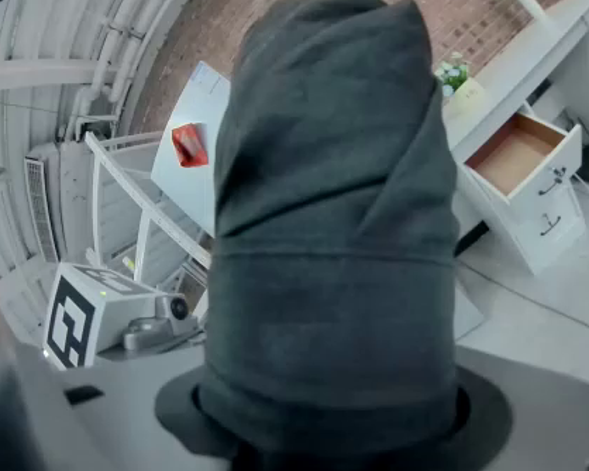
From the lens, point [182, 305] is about 168 mm away.
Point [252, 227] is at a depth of 62 mm.
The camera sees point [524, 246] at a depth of 545 mm.
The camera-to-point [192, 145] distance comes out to 687 mm.
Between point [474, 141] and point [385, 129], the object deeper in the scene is point [474, 141].
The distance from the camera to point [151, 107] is 1388 mm.
